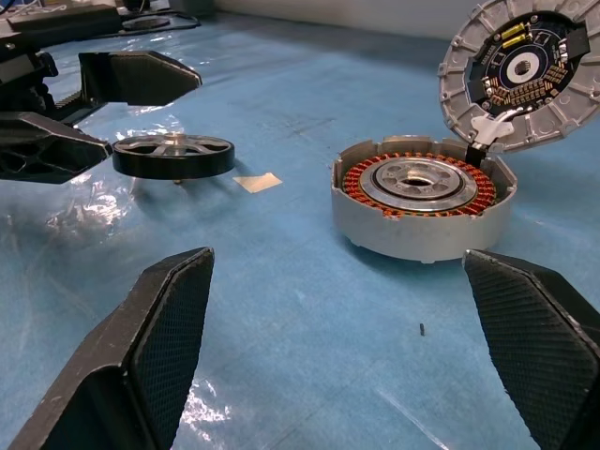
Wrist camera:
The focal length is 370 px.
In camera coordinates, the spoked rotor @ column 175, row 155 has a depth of 244 mm.
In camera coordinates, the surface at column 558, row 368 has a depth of 66 mm.
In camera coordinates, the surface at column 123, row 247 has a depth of 218 mm.
